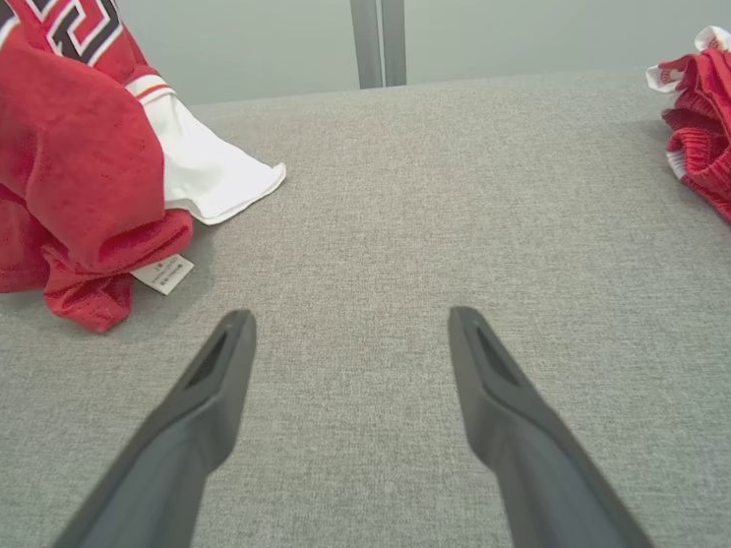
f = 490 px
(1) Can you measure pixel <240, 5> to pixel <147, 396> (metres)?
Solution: 0.661 m
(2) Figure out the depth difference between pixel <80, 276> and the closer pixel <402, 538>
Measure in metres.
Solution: 0.056 m
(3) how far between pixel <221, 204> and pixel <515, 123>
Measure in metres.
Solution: 0.227 m
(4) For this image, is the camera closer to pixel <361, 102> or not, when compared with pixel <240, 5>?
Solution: yes
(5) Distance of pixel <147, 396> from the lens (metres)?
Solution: 0.228 m
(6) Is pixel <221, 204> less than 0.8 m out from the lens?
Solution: yes
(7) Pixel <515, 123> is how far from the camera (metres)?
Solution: 0.377 m
